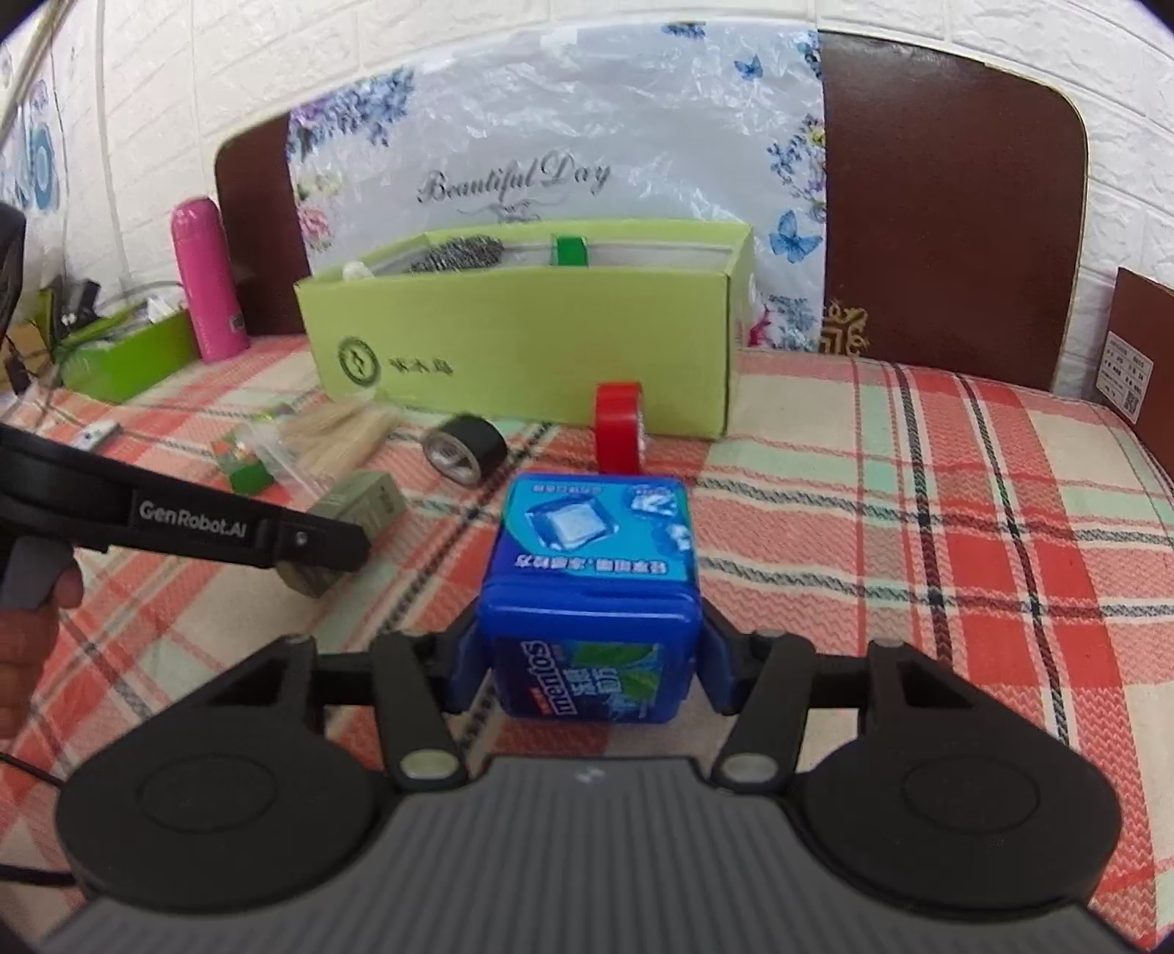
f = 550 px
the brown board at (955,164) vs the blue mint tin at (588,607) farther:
the brown board
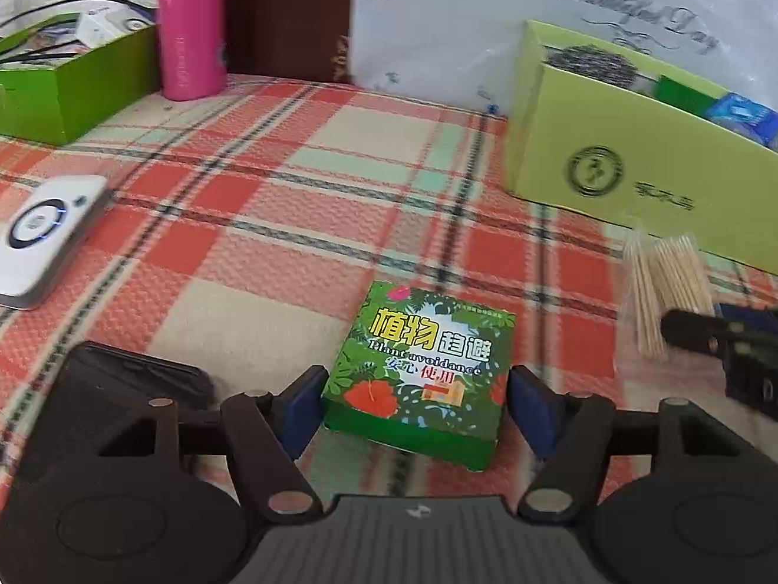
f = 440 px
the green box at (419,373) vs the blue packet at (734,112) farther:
the blue packet
